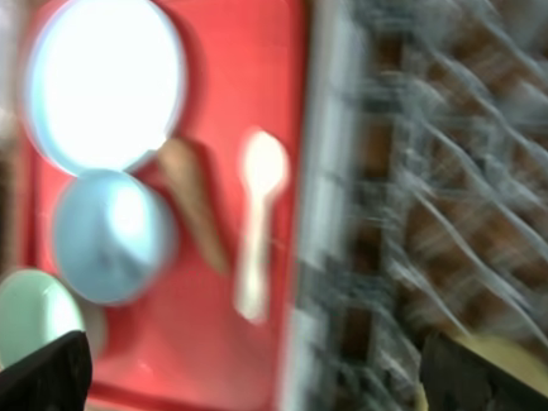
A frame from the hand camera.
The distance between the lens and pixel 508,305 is 294 mm.
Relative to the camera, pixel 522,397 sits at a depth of 66 mm.
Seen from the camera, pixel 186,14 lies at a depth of 377 mm.
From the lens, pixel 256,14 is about 356 mm away.
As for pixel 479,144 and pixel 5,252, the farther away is pixel 5,252.
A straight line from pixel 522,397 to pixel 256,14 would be 355 mm long.
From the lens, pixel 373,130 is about 320 mm away.
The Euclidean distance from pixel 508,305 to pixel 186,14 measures 359 mm.
